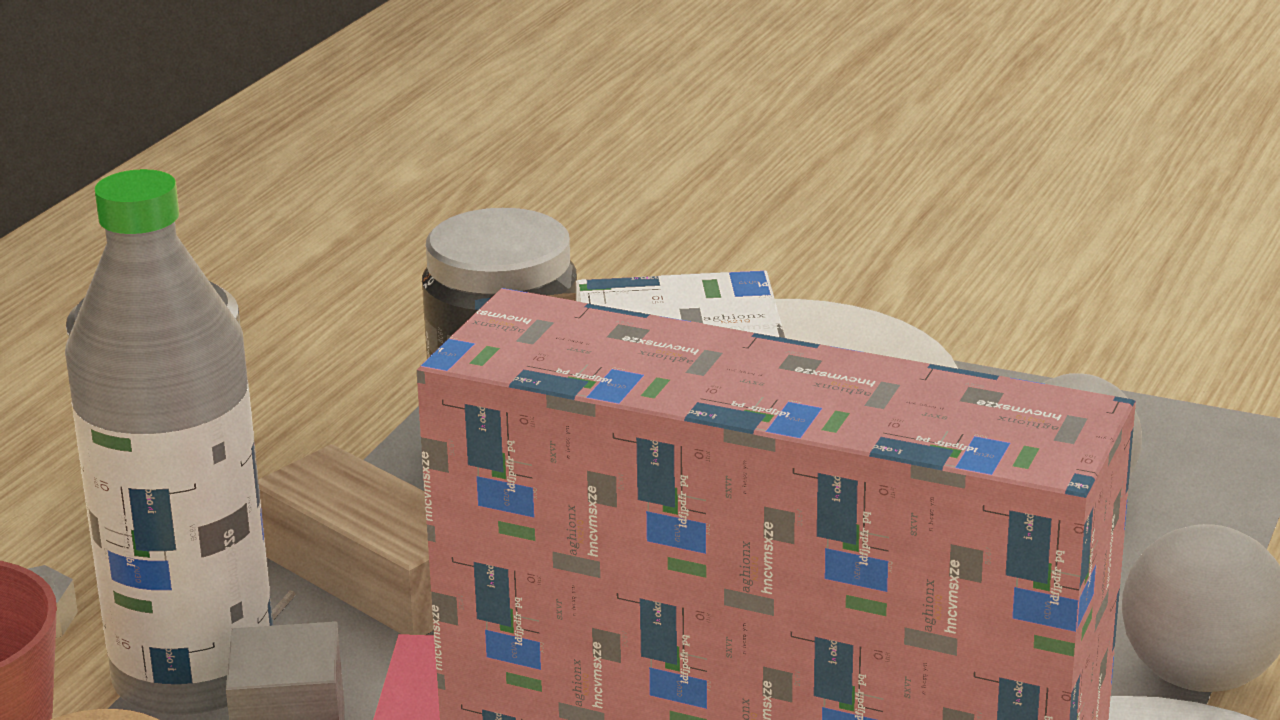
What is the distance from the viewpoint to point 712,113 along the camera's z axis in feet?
5.12

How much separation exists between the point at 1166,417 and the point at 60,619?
0.53 meters

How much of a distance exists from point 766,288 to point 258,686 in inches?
10.03

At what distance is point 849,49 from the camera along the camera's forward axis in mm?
1655

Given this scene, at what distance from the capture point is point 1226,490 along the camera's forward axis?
115.3cm

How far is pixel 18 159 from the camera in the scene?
141.9 centimetres

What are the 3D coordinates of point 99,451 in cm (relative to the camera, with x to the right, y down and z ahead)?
(-20.7, 3.5, 96.4)

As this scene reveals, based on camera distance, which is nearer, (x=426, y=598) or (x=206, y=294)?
(x=206, y=294)

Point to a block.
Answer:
(352, 535)

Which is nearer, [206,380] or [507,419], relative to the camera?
[507,419]

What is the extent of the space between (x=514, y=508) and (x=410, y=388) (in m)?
0.57

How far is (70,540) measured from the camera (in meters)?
1.13

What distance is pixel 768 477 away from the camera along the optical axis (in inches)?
25.80

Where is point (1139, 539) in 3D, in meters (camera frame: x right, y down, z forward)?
(0.221, 0.080, 1.117)

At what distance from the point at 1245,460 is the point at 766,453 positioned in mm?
581

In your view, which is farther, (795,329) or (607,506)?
(795,329)

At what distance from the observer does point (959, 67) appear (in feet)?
5.32

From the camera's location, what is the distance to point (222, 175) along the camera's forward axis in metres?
1.49
